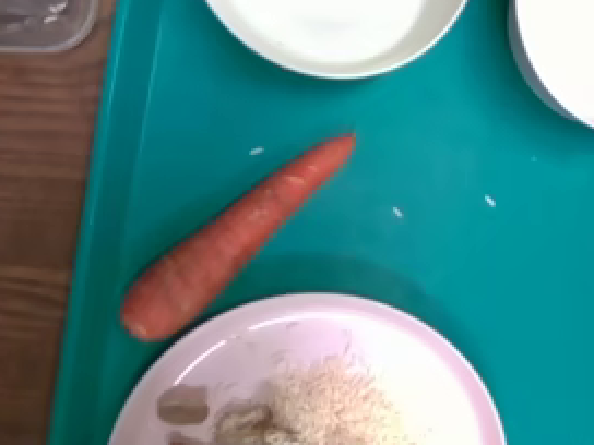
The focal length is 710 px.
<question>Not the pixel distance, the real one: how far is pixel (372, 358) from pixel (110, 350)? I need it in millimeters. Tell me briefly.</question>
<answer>From pixel (372, 358) to pixel (110, 350) it is 119 millimetres.</answer>
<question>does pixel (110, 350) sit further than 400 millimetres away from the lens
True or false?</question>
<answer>False.</answer>
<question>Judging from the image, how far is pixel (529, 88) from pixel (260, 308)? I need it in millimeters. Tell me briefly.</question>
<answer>The estimated distance from pixel (260, 308) to pixel (529, 88) is 166 millimetres.</answer>
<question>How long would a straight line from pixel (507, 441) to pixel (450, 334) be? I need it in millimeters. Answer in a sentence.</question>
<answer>The segment joining pixel (507, 441) and pixel (450, 334) has a length of 65 millimetres.</answer>
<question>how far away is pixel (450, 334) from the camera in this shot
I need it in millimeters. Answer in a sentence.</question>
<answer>As far as I can tell, pixel (450, 334) is 341 millimetres from the camera.</answer>
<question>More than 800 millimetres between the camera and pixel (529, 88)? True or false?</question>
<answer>False.</answer>
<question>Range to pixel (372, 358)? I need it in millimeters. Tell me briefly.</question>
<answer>Pixel (372, 358) lies at roughly 328 millimetres from the camera.</answer>
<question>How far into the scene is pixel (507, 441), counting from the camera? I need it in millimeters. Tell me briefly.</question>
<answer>Pixel (507, 441) has a depth from the camera of 344 millimetres.</answer>
